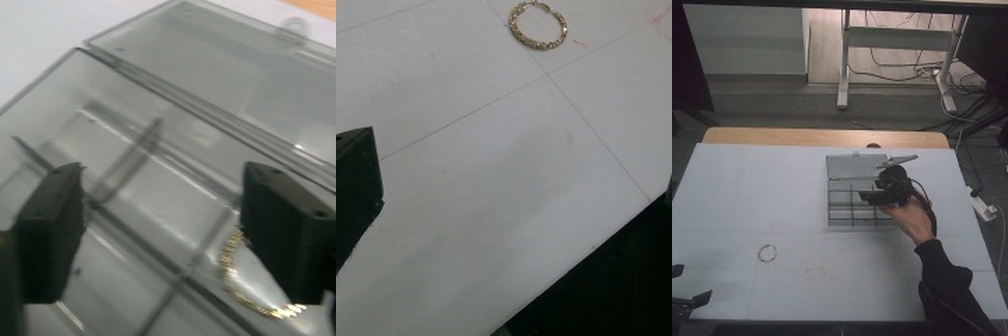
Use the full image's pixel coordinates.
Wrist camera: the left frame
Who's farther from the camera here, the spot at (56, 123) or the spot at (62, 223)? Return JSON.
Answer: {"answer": "spot at (56, 123)"}
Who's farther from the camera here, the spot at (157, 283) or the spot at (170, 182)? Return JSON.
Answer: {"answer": "spot at (170, 182)"}
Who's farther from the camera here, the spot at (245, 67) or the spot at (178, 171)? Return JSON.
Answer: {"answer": "spot at (245, 67)"}
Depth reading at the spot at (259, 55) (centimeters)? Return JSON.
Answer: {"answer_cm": 22.6}
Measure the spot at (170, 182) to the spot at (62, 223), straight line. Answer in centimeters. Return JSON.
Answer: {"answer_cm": 10.9}
